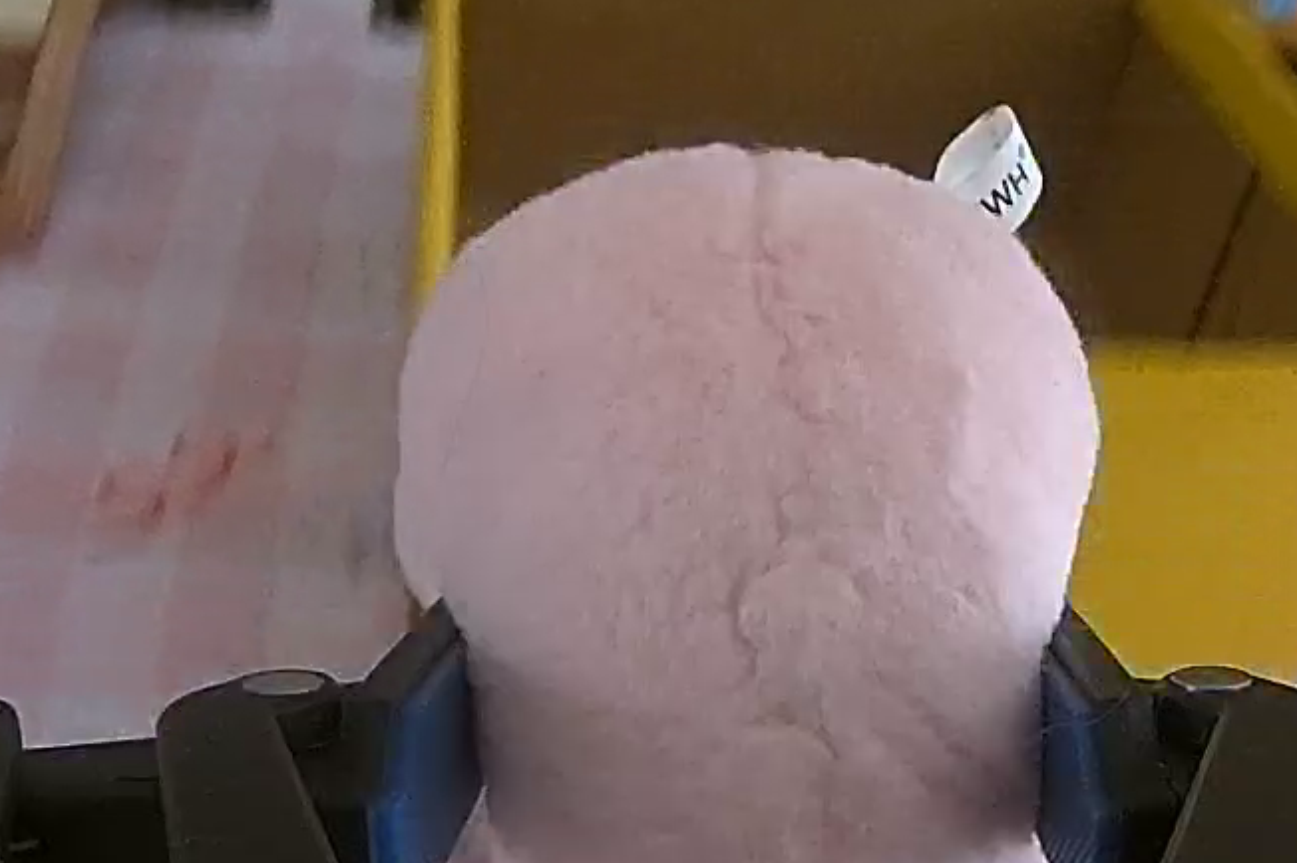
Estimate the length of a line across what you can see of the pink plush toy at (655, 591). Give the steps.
Actual span ≈ 5.8 cm
Endpoints: (415, 594), (1066, 586)
Span in pixels = √((1066 - 415)² + (594 - 586)²) = 651 px
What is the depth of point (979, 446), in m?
0.125
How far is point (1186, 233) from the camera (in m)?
0.442
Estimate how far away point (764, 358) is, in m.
0.125
